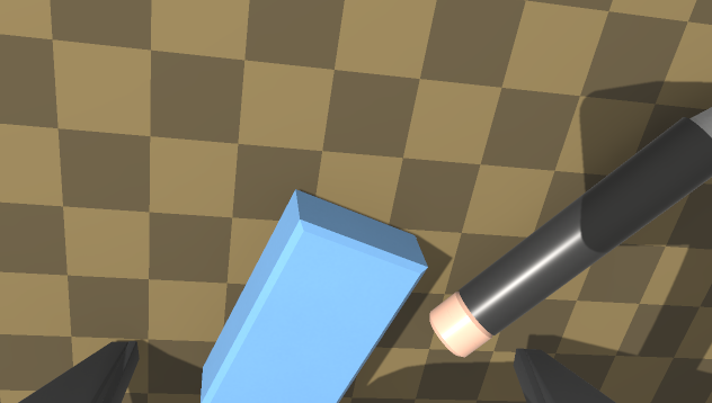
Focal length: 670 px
Q: How far off is the surface at [492, 227] from whoever took this picture? Use a full sentence.
A: The surface at [492, 227] is at a depth of 15.4 cm.
Q: Quick one: depth of the marker seen at [608, 214]? Use a full sentence.
A: Measured from the camera, the marker seen at [608, 214] is 14.2 cm away.
Q: how far away is the block seen at [310, 315] from the camera in this shot
Use a full sentence.
A: The picture puts the block seen at [310, 315] at a depth of 13.9 cm.
Q: How far from the marker seen at [608, 214] is the block seen at [310, 315]? Reply in plain English.
A: Straight-line distance, the block seen at [310, 315] to the marker seen at [608, 214]: 6.6 cm.
Q: Let me know the depth of the surface at [213, 295]. Use a full sentence.
A: The picture puts the surface at [213, 295] at a depth of 15.2 cm.
Q: Tell me the distance from the viewpoint to the surface at [501, 28]. Use a full sentence.
A: The distance from the camera to the surface at [501, 28] is 13.2 cm.
Q: Which has the lower depth value, the surface at [585, 351] or the surface at [268, 126]? Use a full sentence.
A: Checking the surface at [585, 351] against the surface at [268, 126], the one with less depth is the surface at [268, 126].
